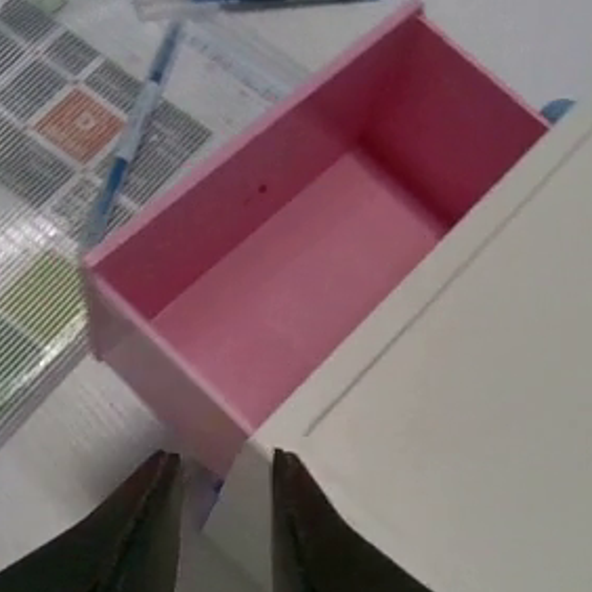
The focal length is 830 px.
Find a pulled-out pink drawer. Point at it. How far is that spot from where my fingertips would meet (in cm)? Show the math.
Where the fingertips would meet: at (224, 473), depth ≈ 14.9 cm
Pulled-out pink drawer: at (246, 273), depth ≈ 30.8 cm
Ahead = object depth - fingertip depth = 30.8 - 14.9 = 15.9 cm
Right of the fingertips ≈ 0.2 cm
Down from the fingertips ≈ -5.7 cm
Distance = √(ahead² + right² + down²) = √(15.9² + 0.2² + (-5.7)²) = 16.9 cm
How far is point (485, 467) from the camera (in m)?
0.220
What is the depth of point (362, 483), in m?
0.213
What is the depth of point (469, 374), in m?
0.229
